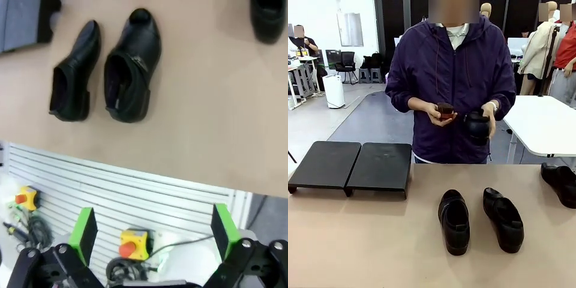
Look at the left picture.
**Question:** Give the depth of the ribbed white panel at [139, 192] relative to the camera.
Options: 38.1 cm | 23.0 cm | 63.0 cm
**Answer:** 63.0 cm

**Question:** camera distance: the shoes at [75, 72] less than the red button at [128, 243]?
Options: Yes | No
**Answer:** Yes

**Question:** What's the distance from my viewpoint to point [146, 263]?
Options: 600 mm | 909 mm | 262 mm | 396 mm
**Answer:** 600 mm

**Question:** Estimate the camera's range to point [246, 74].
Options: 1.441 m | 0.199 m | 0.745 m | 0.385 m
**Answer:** 0.385 m

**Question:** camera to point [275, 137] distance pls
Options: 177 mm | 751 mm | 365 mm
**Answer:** 365 mm

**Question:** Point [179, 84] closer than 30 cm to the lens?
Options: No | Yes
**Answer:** No

